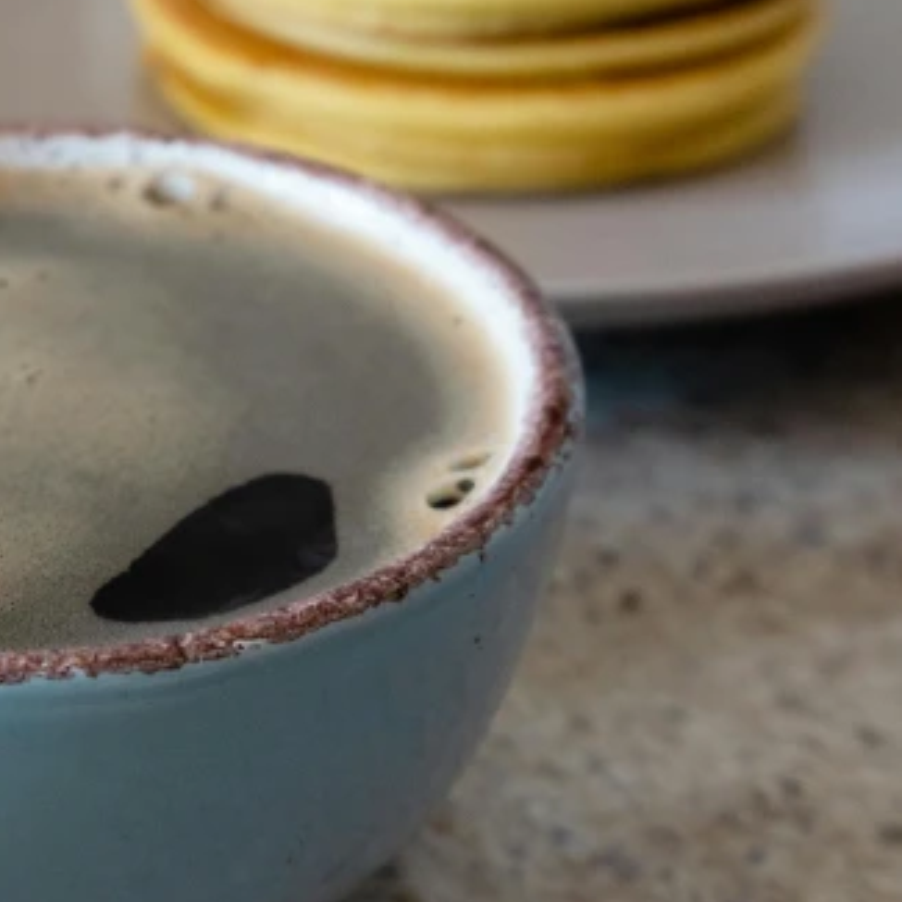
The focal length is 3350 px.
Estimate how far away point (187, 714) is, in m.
0.332
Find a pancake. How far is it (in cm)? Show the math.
Pixel: (462, 109)
Opposite edges: (156, 76), (778, 131)
Apparent size = √((778 - 156)² + (131 - 76)²) = 624 px
Physical size ≈ 9.6 cm
Distance = focal length · physical size / apparent size = 3350 · 9.6 / 624 = 51.5 cm
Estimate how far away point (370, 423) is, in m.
0.372
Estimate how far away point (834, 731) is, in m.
0.414
